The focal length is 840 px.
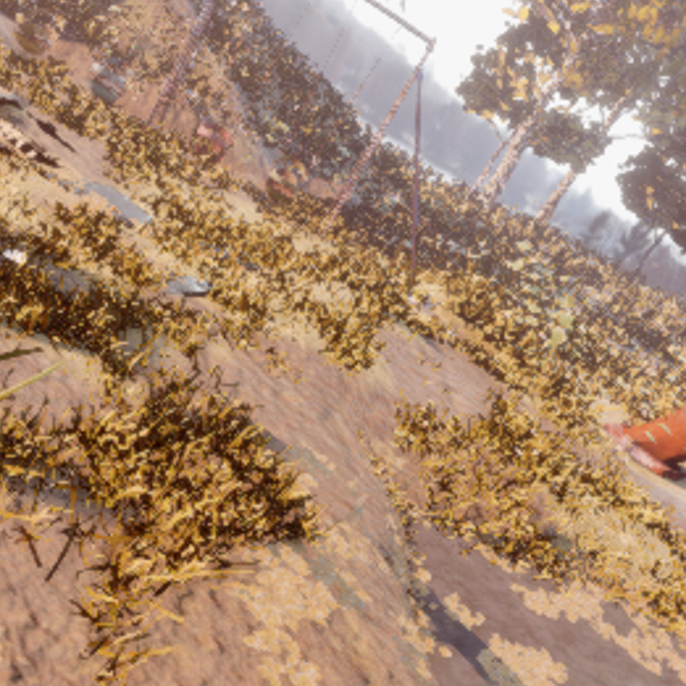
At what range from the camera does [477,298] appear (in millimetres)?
25049

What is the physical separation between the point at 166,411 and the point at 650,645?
8.93 meters

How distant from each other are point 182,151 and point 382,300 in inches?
322

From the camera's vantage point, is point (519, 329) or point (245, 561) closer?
point (245, 561)

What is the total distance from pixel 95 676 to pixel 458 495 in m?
8.42

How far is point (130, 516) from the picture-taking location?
7166mm

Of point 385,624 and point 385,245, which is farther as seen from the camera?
point 385,245

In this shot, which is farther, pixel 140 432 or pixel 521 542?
pixel 521 542

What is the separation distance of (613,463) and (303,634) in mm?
14606

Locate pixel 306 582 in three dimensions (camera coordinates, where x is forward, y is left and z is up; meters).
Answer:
(7.81, 0.36, -2.32)

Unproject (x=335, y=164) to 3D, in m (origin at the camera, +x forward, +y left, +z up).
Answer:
(35.00, 0.46, 6.73)

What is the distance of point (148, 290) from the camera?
12563 mm

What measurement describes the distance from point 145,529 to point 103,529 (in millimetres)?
627

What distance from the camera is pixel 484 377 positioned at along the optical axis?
67.8ft

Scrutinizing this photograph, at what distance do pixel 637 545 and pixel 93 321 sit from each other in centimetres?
1140

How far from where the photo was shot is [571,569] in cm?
1387

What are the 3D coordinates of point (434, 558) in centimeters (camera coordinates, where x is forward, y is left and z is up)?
(1134, -124, -300)

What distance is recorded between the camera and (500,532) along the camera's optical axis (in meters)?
13.2

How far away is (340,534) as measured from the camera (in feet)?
30.1

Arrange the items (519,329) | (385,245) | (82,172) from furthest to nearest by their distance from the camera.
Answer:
(385,245) → (519,329) → (82,172)

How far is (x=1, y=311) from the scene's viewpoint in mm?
9290

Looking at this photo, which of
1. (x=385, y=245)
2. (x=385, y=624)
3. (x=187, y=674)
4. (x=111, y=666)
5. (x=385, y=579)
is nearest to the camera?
(x=111, y=666)

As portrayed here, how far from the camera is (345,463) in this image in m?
11.2
